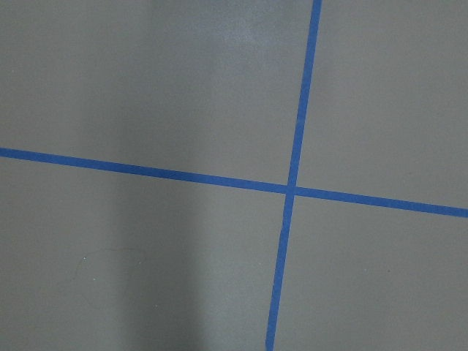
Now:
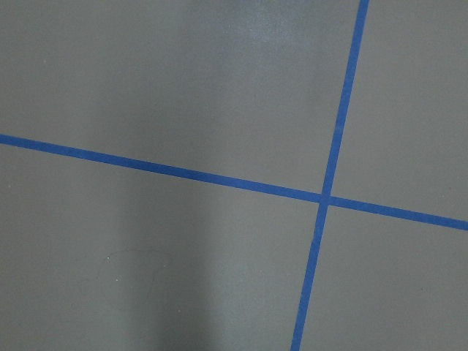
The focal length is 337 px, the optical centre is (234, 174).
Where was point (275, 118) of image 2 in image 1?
[239, 114]
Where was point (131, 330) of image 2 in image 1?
[111, 326]
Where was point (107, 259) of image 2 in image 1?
[83, 259]
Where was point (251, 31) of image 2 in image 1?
[211, 32]
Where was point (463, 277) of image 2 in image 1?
[426, 257]
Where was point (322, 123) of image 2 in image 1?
[284, 118]
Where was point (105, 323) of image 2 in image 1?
[85, 321]
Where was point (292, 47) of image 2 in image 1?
[251, 46]
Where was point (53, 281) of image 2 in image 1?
[31, 283]
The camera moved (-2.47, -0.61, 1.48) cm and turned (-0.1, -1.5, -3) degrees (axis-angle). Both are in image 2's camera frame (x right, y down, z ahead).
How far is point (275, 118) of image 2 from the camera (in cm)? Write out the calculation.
Match in image 1: (239, 114)
Lens distortion: small
Corrected for the turn = (239, 114) rotated by (0.1, 1.5, 3) degrees = (251, 114)
Disparity in x = 251 - 275 = -24 px
Pixels from centre = 251 - 234 = 17 px
Depth = (focal length · move right - pixels from centre · move ahead) / disparity = (337 · (-2.47) - 17 · 1.48) / (-24) = (-832.39 - 25.16) / (-24) = -857.55 / (-24) = 35.7 cm
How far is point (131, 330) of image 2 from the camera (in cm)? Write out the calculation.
Match in image 1: (111, 326)
Lens distortion: small
Corrected for the turn = (111, 326) rotated by (0.1, 1.5, 3) degrees = (113, 318)
Disparity in x = 113 - 131 = -18 px
Pixels from centre = 113 - 234 = -121 px
Depth = (focal length · move right - pixels from centre · move ahead) / disparity = (337 · (-2.47) - (-121) · 1.48) / (-18) = (-832.39 - (-179.08)) / (-18) = -653.31 / (-18) = 36.3 cm
